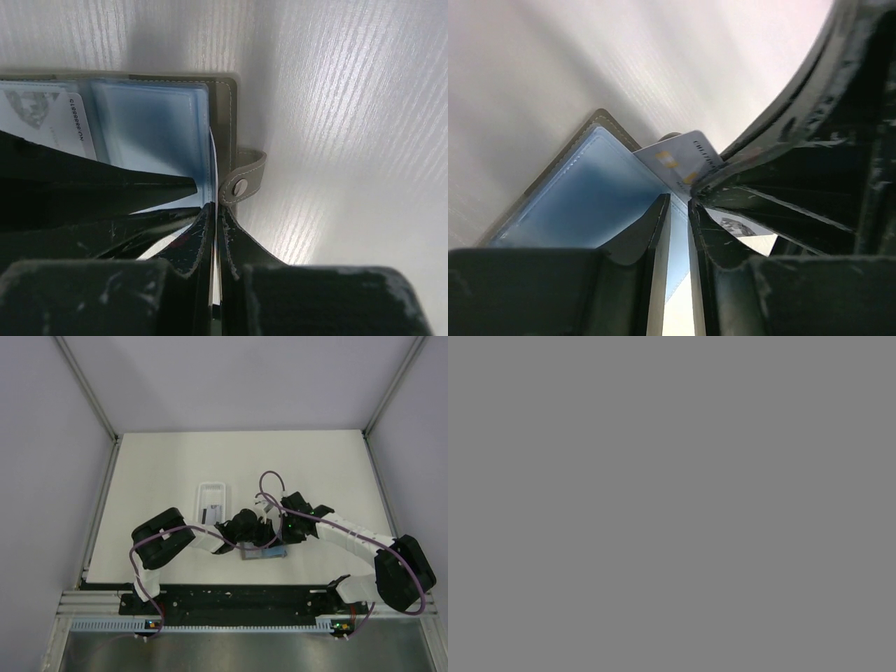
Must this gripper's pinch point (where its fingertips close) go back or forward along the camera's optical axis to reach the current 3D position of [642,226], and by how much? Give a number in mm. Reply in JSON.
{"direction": "back", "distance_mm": 51}

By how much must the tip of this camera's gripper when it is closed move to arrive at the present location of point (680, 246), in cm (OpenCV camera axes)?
(0.2, 2.8, 1.4)

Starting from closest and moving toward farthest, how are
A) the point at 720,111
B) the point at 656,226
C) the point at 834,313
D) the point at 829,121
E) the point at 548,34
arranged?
1. the point at 834,313
2. the point at 829,121
3. the point at 656,226
4. the point at 548,34
5. the point at 720,111

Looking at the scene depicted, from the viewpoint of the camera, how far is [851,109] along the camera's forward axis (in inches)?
2.59

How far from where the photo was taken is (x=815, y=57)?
0.275 ft

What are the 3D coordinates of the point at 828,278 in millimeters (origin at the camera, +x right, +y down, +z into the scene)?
(18, 13, 32)

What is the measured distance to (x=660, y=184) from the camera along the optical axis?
0.508 feet

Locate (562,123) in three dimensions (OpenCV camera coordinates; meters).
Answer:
(-0.056, -0.022, 0.135)

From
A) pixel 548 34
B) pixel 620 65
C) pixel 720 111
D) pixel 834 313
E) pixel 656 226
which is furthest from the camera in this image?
pixel 720 111

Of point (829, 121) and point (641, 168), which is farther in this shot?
point (641, 168)

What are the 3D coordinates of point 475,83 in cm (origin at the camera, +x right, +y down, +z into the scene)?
(-8.3, -3.5, 11.1)

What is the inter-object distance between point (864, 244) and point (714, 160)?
2.57 inches

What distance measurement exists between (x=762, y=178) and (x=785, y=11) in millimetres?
263

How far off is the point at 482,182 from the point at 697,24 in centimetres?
17.2

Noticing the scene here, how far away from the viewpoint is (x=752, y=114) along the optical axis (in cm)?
24.4

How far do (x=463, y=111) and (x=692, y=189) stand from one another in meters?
0.11

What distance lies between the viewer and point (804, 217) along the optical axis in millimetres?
119

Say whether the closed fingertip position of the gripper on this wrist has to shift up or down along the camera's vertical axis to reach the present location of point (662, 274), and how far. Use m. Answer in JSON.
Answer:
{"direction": "down", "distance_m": 0.021}

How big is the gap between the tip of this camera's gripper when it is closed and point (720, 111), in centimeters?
9.8

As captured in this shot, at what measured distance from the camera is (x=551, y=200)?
12.0 cm

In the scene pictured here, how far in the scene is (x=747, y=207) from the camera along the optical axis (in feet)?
0.44

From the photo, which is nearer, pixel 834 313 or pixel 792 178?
pixel 834 313

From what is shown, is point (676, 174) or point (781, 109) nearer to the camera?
point (781, 109)

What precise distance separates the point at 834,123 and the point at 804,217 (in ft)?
0.20

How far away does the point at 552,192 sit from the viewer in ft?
0.39

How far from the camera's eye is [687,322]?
0.19 metres

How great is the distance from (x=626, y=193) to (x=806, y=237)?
0.09 m
